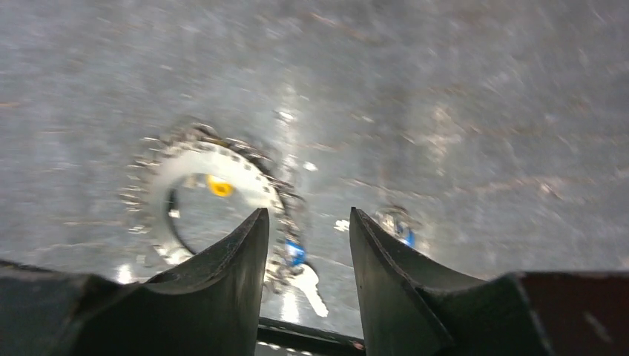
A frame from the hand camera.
Plotting raw top-origin pixel (x, y) centers on a standard y-up chart, which point sits nearer the chart's bottom, the key at (304, 281) or the yellow tag at (221, 188)?
The yellow tag.
If the gripper sweeps from the far right of the camera view to the far left, does it pass the yellow tag at (221, 188) before or after passing its current position?
After.
